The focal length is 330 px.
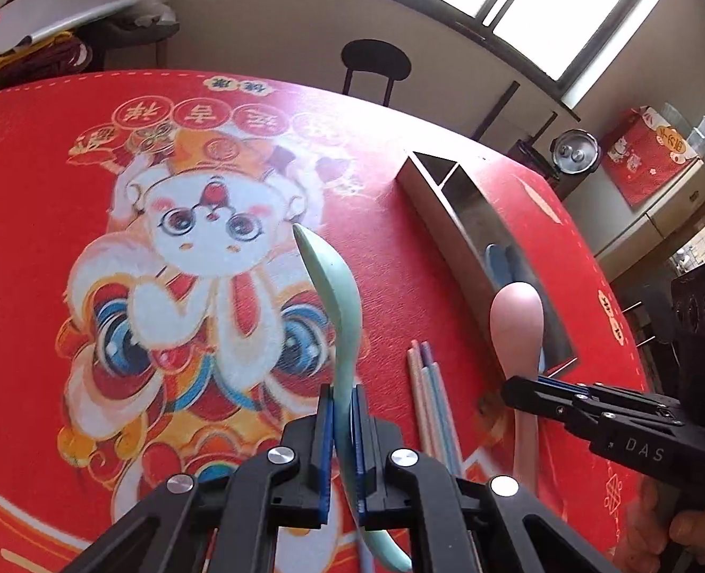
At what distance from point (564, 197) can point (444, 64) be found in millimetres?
1182

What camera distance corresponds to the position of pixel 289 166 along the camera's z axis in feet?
1.012

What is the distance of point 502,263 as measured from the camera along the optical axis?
333 millimetres

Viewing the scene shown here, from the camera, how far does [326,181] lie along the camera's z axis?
316mm

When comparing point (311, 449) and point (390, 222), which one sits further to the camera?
point (390, 222)

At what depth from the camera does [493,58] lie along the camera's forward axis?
103.3 cm

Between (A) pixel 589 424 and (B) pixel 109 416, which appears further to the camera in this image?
(B) pixel 109 416

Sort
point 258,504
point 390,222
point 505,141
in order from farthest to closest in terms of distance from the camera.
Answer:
point 505,141
point 390,222
point 258,504

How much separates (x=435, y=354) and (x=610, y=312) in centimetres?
47.4

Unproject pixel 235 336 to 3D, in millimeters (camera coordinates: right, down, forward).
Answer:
(-73, 31, 195)

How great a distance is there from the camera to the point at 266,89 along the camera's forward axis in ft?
1.287

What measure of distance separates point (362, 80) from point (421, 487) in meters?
1.320

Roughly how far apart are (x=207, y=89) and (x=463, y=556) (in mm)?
484

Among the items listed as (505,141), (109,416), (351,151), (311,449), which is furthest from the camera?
(505,141)

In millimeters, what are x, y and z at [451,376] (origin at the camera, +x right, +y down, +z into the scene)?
(80, 70, 246)

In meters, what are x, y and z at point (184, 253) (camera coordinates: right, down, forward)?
(-0.119, -0.025, 0.211)

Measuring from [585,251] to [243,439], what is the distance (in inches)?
28.01

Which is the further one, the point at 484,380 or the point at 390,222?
the point at 390,222

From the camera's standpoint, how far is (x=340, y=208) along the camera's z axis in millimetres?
301

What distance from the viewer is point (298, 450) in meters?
0.082

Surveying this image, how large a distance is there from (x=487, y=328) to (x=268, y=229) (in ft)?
0.684

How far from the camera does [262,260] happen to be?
0.769ft

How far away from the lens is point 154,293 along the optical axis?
0.610ft
